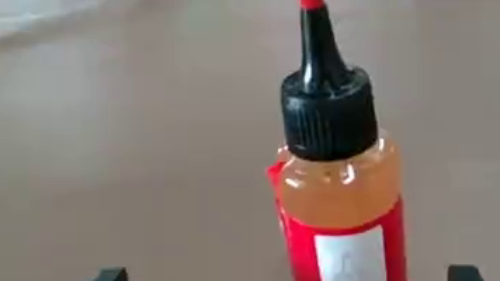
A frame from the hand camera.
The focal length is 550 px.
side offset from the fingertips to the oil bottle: right: 1.2 cm
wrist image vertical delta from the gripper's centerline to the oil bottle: up: 3.6 cm
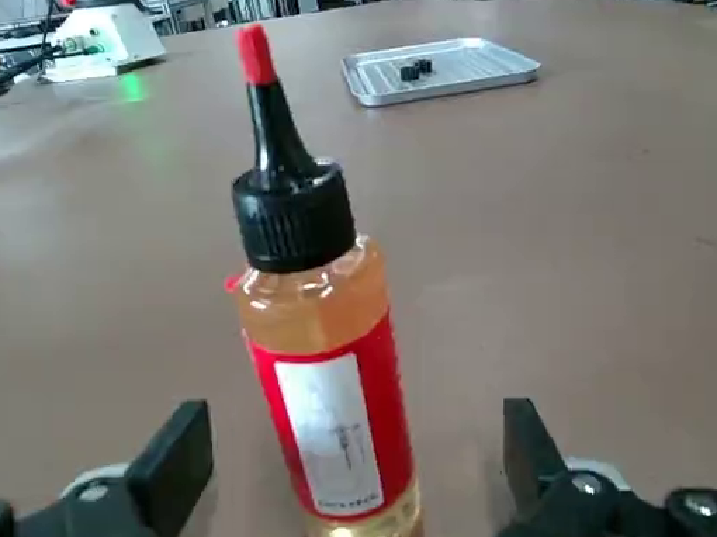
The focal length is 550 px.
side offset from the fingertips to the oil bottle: left: 0.6 cm
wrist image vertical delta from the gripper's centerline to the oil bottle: up: 4.6 cm
